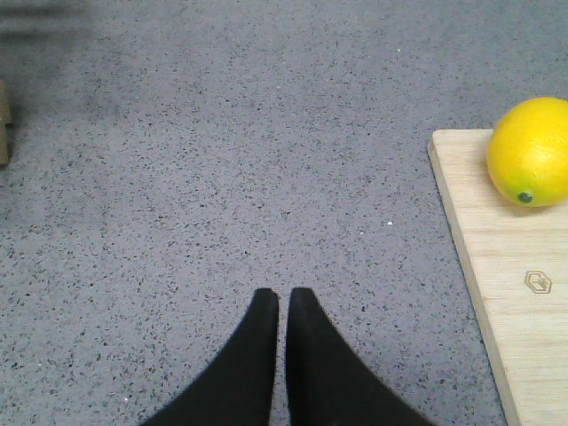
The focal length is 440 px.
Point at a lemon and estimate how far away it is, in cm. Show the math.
Position in the image: (527, 148)
Edge pixels: (527, 100), (527, 205)
Size in pixels = 205 − 100 = 105 px
Actual size ≈ 7.4 cm
Depth = focal length × actual size / size in pixels = 440 × 7.4 / 105 = 31.0 cm
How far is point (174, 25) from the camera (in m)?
0.469
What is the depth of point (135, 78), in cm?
42.0
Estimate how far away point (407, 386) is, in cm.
26.8
